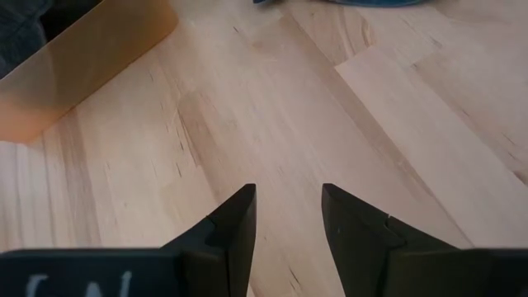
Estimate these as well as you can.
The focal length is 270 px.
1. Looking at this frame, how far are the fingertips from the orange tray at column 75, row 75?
28.0 cm.
